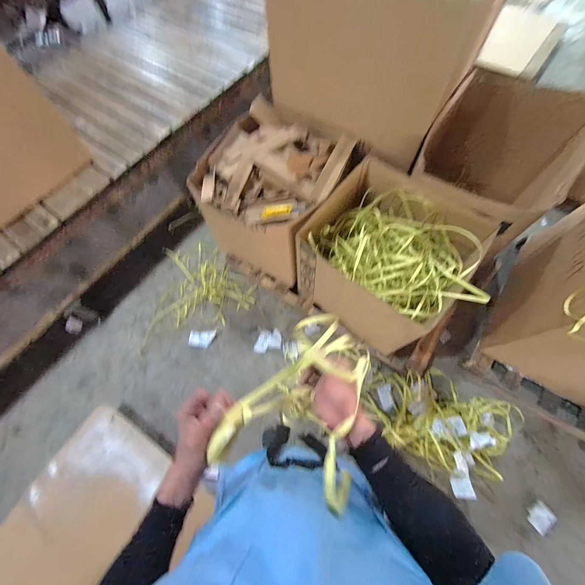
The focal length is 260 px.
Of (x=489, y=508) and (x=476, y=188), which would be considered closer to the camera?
(x=489, y=508)

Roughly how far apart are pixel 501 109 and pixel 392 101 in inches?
28.77

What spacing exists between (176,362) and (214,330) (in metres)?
0.281

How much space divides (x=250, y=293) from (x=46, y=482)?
1337 millimetres

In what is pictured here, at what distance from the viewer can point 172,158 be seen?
149.5 cm

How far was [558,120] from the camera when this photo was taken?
46.53 inches

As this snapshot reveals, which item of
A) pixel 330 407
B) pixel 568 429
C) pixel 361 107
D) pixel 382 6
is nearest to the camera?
pixel 330 407

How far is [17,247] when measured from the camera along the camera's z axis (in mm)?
1172

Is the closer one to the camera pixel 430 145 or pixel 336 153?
pixel 336 153

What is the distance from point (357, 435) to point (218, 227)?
1571mm

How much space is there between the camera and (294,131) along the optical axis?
3.965 ft

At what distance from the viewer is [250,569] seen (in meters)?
0.243

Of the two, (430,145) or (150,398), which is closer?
(150,398)

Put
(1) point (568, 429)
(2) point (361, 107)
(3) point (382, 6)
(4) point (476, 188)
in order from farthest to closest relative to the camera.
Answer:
(4) point (476, 188) > (1) point (568, 429) > (2) point (361, 107) > (3) point (382, 6)

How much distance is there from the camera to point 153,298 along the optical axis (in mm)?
1725

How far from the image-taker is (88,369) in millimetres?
1639

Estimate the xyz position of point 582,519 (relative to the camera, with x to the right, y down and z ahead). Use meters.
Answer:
(1.364, 1.068, 1.230)

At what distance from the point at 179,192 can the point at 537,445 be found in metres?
2.420

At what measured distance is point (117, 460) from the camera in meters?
1.257

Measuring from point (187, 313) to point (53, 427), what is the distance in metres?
1.028

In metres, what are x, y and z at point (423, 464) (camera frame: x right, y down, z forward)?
(0.661, 0.869, 1.321)

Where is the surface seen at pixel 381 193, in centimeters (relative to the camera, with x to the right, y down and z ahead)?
(43.8, -48.4, 128.0)

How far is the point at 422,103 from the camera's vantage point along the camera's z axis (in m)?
1.033
